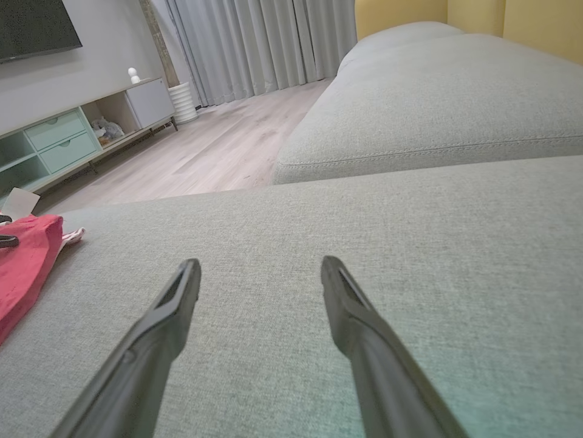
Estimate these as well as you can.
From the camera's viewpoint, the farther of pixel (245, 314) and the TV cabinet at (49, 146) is the TV cabinet at (49, 146).
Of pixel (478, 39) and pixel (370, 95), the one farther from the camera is pixel (478, 39).
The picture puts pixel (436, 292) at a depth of 15.5 cm.
